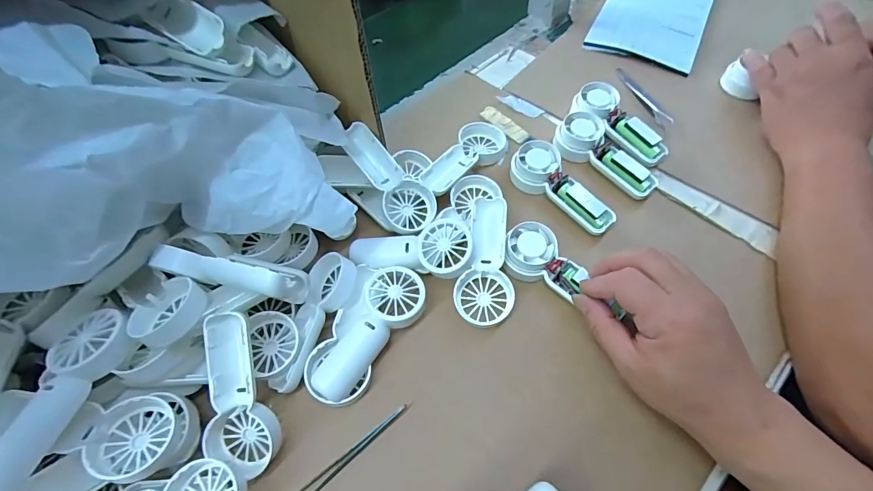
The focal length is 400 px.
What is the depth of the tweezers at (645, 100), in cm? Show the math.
Edge pixels: (616, 71), (670, 125)
Actual span across the view ≈ 8.8 cm
Apparent span = √((670 − 616)² + (125 − 71)²) = 76 px
Distance = focal length × actual span ÷ apparent span = 400 × 8.8 ÷ 76 = 46.3 cm
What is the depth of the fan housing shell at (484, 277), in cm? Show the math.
Edge pixels: (483, 198), (483, 327)
Actual span across the view ≈ 10.9 cm
Apparent span = 327 − 198 = 129 px
Distance = focal length × actual span ÷ apparent span = 400 × 10.9 ÷ 129 = 33.8 cm
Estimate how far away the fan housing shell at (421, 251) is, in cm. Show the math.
Edge pixels: (349, 248), (473, 248)
Actual span across the view ≈ 10.5 cm
Apparent span = 473 − 349 = 124 px
Distance = focal length × actual span ÷ apparent span = 400 × 10.5 ÷ 124 = 33.9 cm
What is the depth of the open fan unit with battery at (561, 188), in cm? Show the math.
Edge pixels: (518, 149), (603, 234)
Actual span across the view ≈ 11.2 cm
Apparent span = √((603 − 518)² + (234 − 149)²) = 120 px
Distance = focal length × actual span ÷ apparent span = 400 × 11.2 ÷ 120 = 37.3 cm
